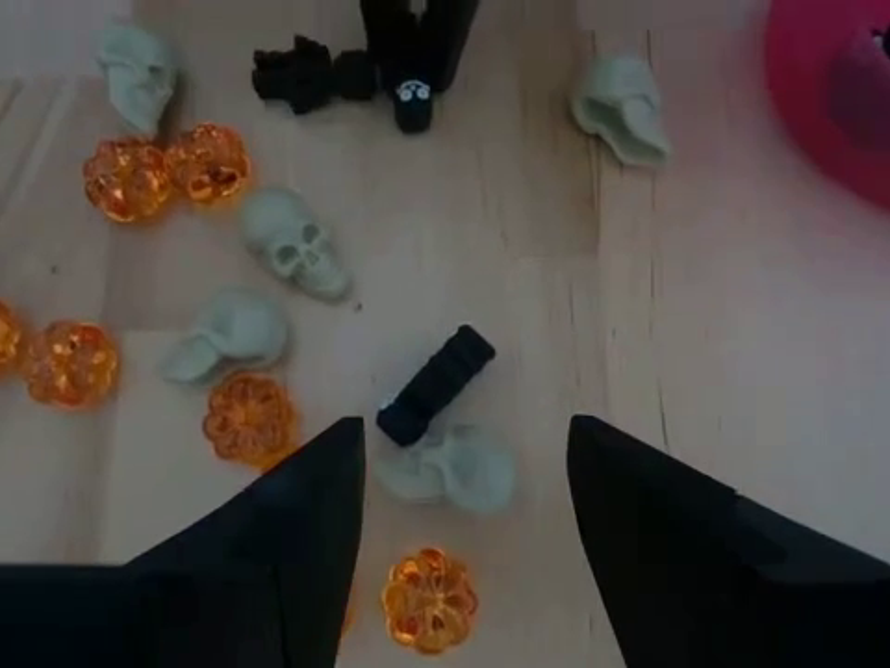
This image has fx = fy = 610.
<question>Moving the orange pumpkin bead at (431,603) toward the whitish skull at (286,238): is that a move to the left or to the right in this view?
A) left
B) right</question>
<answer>A)</answer>
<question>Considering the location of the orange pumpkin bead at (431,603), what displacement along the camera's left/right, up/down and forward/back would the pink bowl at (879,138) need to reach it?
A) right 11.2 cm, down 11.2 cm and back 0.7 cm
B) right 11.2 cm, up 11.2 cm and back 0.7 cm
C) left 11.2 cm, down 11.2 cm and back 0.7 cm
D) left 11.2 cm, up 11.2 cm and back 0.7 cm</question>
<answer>C)</answer>
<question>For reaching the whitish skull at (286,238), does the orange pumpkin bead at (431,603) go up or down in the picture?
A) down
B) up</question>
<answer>B)</answer>
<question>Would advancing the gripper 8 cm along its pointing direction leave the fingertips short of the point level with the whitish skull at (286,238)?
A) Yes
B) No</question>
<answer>B)</answer>
